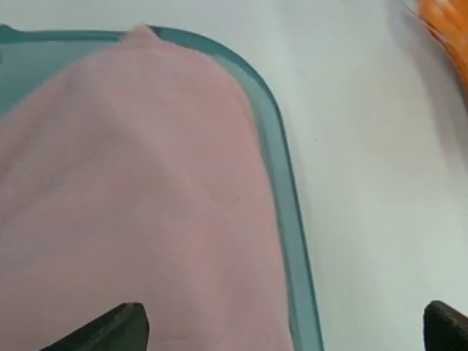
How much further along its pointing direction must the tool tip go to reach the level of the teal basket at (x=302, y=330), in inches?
3.5
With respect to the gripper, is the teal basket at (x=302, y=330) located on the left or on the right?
right
